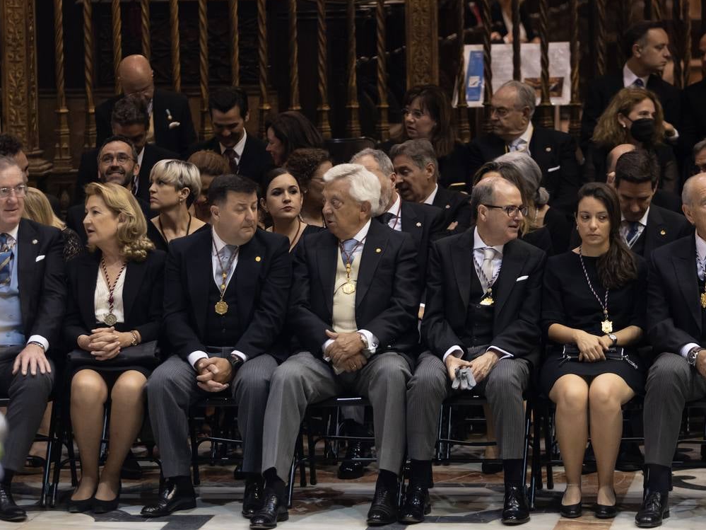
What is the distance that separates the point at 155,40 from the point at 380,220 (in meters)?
4.71

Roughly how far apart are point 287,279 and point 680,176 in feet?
11.2

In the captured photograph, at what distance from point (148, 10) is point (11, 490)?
5.31 meters

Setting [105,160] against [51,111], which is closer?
[105,160]

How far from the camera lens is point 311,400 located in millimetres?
11187

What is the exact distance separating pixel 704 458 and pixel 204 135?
17.9 ft

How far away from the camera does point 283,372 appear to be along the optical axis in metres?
11.1

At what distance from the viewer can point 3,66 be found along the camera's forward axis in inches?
664

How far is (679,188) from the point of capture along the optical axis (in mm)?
14347

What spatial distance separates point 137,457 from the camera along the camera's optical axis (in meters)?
13.0

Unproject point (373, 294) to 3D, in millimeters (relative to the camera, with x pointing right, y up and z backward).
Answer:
(80, -116, -11609)

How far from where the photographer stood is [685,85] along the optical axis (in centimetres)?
1584

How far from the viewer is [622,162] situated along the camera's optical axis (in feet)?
39.9

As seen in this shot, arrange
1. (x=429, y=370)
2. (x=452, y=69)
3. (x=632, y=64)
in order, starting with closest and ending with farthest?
(x=429, y=370) → (x=632, y=64) → (x=452, y=69)

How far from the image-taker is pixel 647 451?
34.8 ft

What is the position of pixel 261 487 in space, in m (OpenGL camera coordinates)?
(-0.34, -0.84, -11.16)

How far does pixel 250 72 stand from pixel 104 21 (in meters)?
0.92

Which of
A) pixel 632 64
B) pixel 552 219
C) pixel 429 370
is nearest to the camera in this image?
pixel 429 370

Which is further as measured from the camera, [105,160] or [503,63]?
[503,63]

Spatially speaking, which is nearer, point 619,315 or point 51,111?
point 619,315

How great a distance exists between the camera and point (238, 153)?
15039 millimetres

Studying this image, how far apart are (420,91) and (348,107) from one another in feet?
5.76

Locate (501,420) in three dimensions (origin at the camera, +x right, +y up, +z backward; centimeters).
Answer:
(54, -57, -1083)
